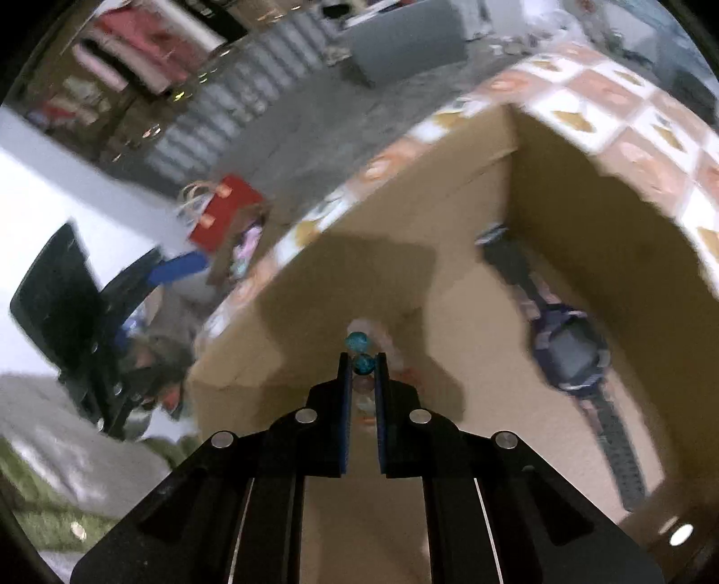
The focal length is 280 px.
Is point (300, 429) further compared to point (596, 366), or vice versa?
point (596, 366)

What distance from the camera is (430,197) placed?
134 mm

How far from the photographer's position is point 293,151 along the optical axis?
1.272 m

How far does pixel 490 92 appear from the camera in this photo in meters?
0.217

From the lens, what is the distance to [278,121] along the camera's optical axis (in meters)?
1.564

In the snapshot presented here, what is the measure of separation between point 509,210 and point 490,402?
0.126 metres

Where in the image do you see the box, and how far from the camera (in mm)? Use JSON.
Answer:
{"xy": [584, 216], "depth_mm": 107}

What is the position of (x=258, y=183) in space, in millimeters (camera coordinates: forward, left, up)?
(1322, 584, 609)

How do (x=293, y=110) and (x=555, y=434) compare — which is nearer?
(x=555, y=434)

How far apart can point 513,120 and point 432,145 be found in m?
0.050

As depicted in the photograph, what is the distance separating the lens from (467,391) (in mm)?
144

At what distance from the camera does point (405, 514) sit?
0.131 metres

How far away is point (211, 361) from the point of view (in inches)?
5.05

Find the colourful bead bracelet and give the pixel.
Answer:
[358,342]

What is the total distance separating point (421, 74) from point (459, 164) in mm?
1405

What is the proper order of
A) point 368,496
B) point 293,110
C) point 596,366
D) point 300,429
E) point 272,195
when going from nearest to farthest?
point 300,429
point 596,366
point 368,496
point 272,195
point 293,110

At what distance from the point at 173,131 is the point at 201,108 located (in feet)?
0.943

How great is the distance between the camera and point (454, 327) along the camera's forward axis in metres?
0.161

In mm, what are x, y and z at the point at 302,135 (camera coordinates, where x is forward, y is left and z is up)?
(1302, 355, 882)

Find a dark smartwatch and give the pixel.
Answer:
[571,355]
